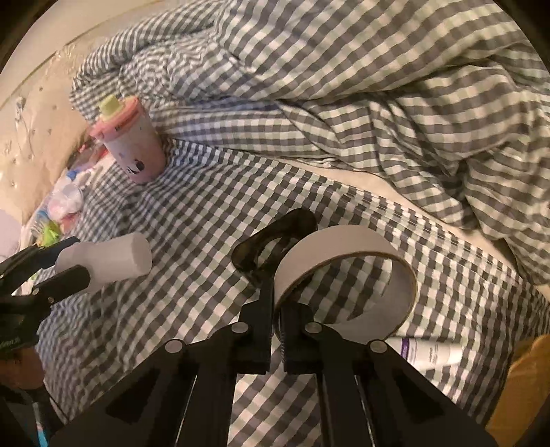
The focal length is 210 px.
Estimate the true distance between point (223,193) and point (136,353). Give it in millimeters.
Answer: 211 mm
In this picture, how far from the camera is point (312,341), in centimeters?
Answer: 7.2 cm
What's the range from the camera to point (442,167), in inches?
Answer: 6.8 in
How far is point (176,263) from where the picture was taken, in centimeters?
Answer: 21.1 cm
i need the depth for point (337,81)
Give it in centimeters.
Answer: 16.0 cm
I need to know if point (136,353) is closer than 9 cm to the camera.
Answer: no
